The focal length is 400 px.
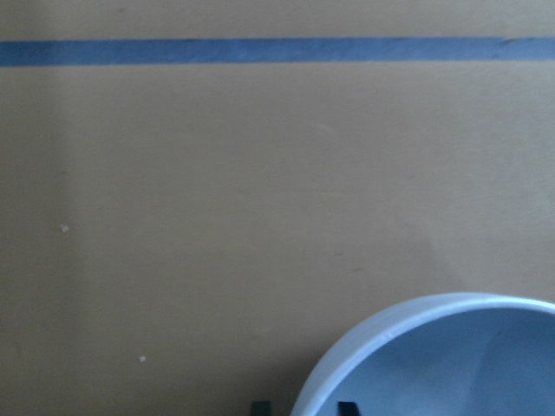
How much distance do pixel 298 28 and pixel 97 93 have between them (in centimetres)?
8.6

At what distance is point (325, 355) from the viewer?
6.83 inches

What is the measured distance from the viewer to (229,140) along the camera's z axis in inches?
6.57

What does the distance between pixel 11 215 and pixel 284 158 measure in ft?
0.370

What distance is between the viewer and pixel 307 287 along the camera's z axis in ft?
0.568

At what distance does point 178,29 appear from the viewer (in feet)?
0.533

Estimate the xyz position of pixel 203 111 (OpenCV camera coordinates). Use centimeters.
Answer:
(-3.1, -4.1, 16.5)

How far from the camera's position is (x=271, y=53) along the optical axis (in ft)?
0.545

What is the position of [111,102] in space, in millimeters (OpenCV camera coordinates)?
(-67, -43, 163)

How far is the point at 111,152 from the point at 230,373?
0.105m

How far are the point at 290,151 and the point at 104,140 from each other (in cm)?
7.6

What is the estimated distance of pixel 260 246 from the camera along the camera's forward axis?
17.1cm

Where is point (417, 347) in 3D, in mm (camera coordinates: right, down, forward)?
(59, 58, 171)

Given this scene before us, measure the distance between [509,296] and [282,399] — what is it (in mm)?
109

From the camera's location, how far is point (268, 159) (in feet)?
0.553

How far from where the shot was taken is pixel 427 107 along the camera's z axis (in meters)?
0.172

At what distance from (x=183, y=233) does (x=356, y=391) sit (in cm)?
10.0

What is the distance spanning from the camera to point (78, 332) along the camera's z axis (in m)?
0.167
